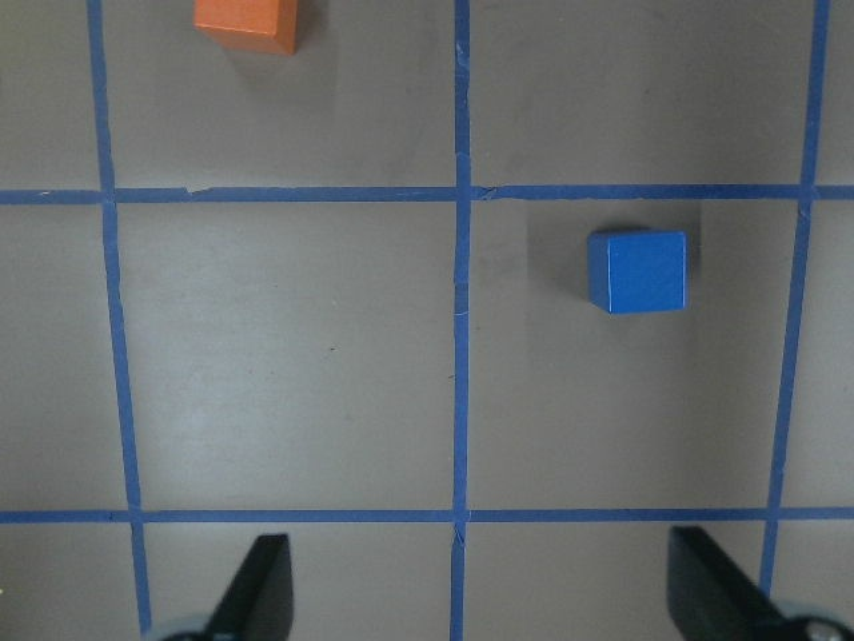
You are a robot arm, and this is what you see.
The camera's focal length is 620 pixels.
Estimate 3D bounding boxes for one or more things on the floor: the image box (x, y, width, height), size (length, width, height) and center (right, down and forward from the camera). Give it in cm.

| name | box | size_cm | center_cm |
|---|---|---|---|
| blue cube | [587, 230, 100, 84] | [5.3, 5.1, 5.0] | [13.6, -3.5, 40.9] |

